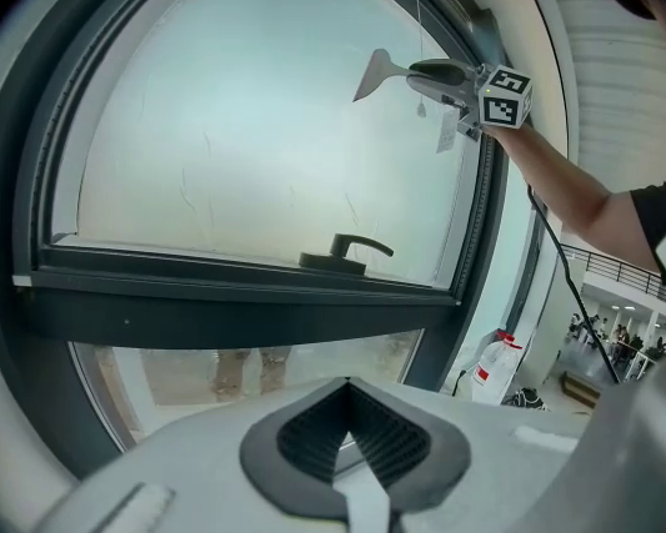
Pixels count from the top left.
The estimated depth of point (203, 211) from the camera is 22.1 cm.
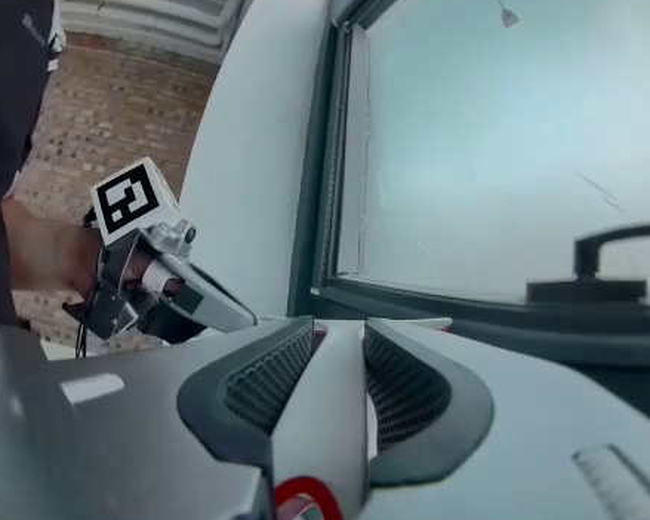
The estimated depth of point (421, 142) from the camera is 34.2 cm.
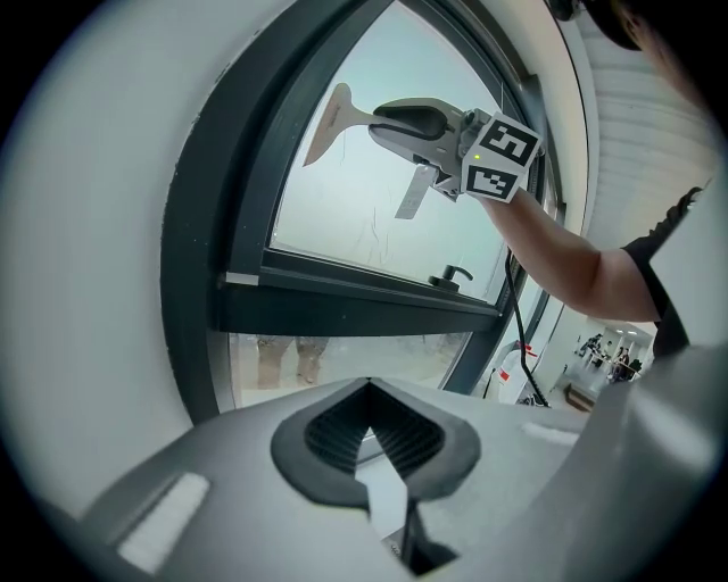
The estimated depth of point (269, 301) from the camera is 18.4 cm.
